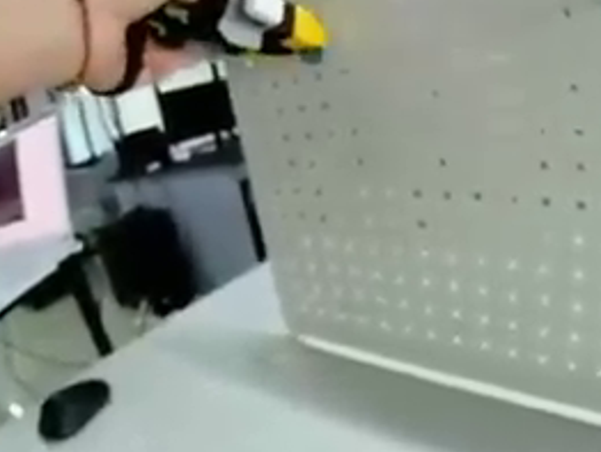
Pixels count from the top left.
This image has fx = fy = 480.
measured depth of the dark mouse located at (72, 409) (cm): 46.5
camera-to-point at (558, 425) distance (cm): 32.8
distance from camera to the point at (285, 232) (cm): 49.9
nearer the camera, the point at (244, 299) or the point at (365, 407): point at (365, 407)
measured depth of the point at (363, 324) (cm): 46.9
sensor-to-point at (542, 258) distance (cm): 32.1
the point at (590, 226) distance from viewpoint (cm): 28.9
